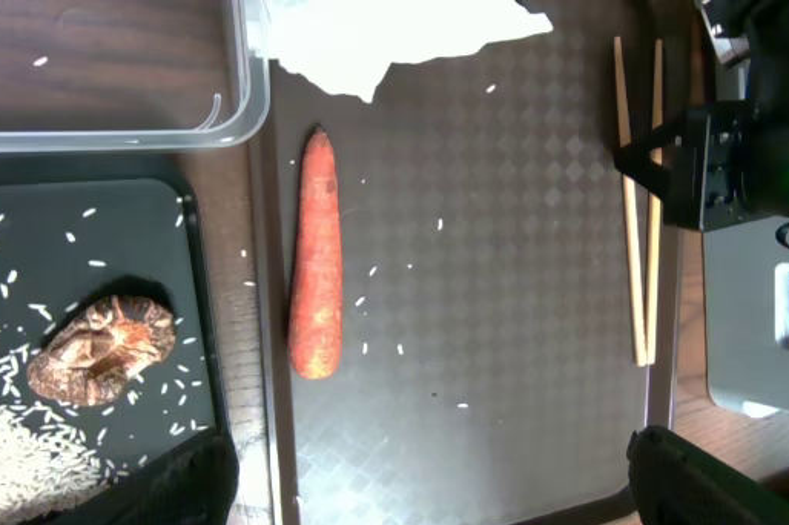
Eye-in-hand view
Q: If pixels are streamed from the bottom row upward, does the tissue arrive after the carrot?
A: Yes.
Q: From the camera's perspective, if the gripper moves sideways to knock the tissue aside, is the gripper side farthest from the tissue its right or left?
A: Right.
